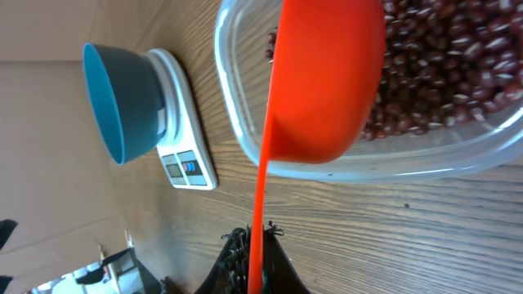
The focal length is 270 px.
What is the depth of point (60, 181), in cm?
94.6
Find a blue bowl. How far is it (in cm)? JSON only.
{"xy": [124, 90], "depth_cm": 30.3}
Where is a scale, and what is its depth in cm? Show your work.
Location: (182, 150)
Edge pixels: (152, 49), (194, 188)
Apparent span = √((194 - 152)² + (188 - 49)²) = 145 px
Actual span ≈ 21.1 cm
Distance from the camera = focal length × actual span / apparent span = 270 × 21.1 / 145 = 39.3 cm
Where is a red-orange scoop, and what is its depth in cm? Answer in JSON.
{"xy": [329, 51], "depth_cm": 8.6}
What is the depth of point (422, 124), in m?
0.122
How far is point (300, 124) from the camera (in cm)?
9.1
